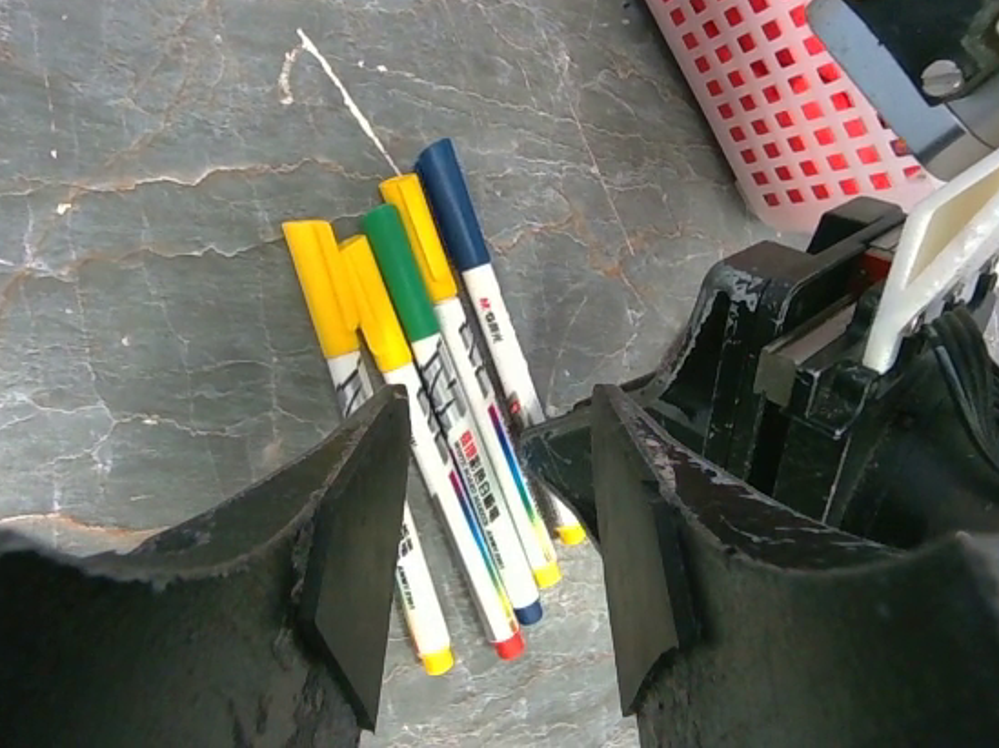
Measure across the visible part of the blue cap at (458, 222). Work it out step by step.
True span ≈ 4.1 cm
Edge pixels: (429, 146), (475, 267)
Apparent span = √((475 − 429)² + (267 − 146)²) = 129 px
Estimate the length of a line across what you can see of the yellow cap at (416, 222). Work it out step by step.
True span ≈ 4.0 cm
Edge pixels: (395, 176), (450, 295)
Apparent span = √((450 − 395)² + (295 − 176)²) = 131 px
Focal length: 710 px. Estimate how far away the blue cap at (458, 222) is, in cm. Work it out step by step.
Depth = focal length × true span / apparent span = 710 × 4.1 / 129 = 22.6 cm
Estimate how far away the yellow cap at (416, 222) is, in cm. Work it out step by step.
Depth = focal length × true span / apparent span = 710 × 4.0 / 131 = 21.7 cm
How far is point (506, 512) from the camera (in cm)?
22.5
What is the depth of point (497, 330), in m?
0.231
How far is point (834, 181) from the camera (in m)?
0.257
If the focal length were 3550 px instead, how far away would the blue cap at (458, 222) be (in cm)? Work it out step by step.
Depth = focal length × true span / apparent span = 3550 × 4.1 / 129 = 112.8 cm
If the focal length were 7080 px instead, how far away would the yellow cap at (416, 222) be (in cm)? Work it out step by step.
Depth = focal length × true span / apparent span = 7080 × 4.0 / 131 = 216.2 cm
